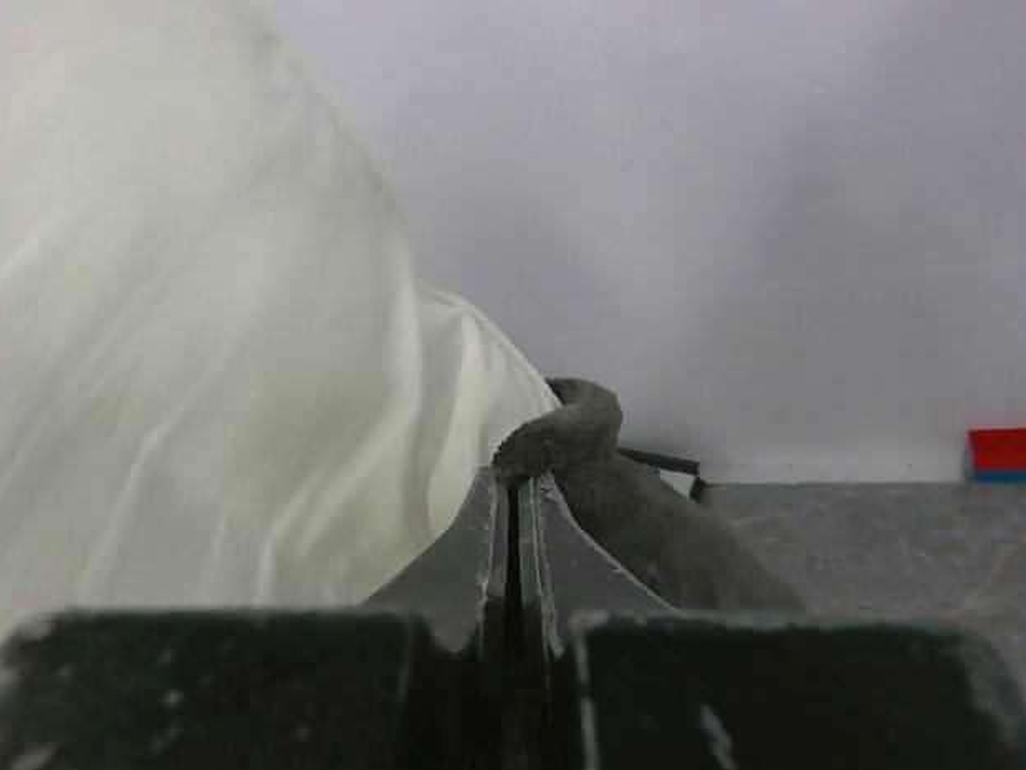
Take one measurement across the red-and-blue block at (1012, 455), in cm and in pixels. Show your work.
True span: about 4.8 cm
Edges: (1012, 428), (1012, 482)
Span in the image = 482 - 428 = 54 px
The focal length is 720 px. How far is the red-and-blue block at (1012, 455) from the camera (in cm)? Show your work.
Distance from the camera = focal length * true span / span in the image = 720 * 4.8 / 54 = 64.0 cm
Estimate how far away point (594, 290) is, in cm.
61.2
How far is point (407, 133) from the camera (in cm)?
53.4
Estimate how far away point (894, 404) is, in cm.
63.3
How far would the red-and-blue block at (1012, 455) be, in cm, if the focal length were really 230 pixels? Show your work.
Distance from the camera = focal length * true span / span in the image = 230 * 4.8 / 54 = 20.4 cm
